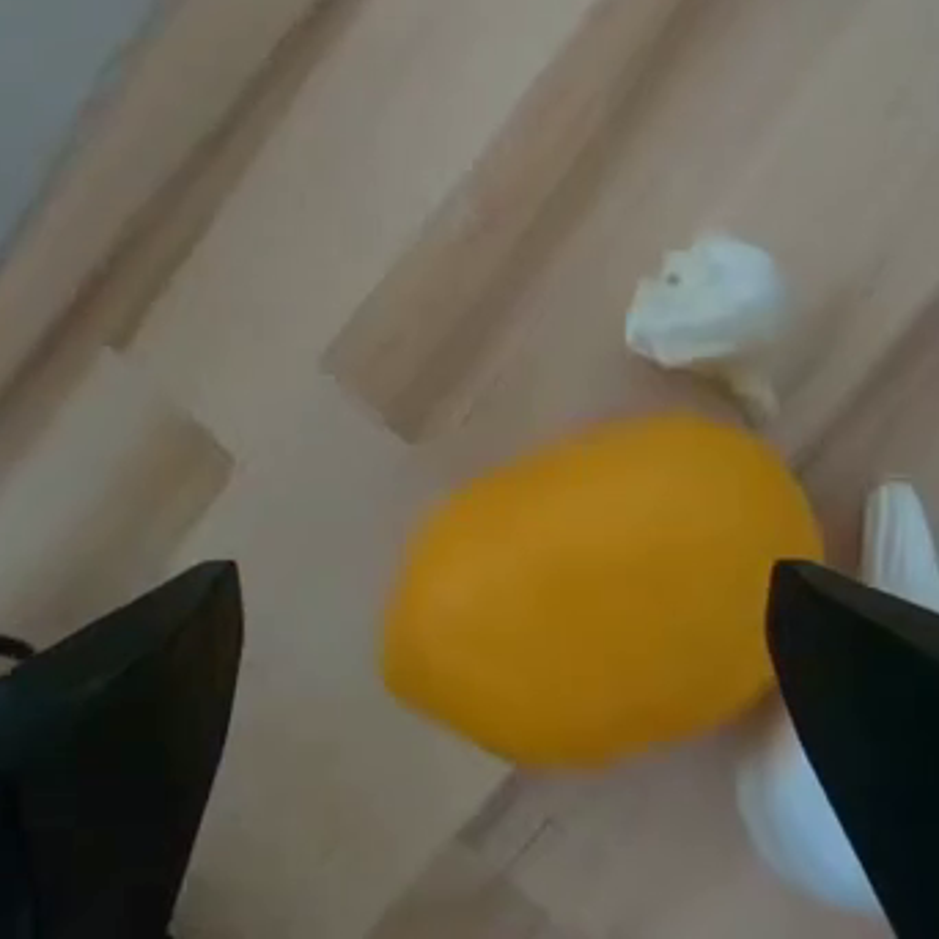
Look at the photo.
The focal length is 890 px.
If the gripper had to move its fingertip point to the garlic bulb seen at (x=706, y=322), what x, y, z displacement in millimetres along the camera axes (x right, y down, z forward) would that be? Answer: (39, -43, 51)
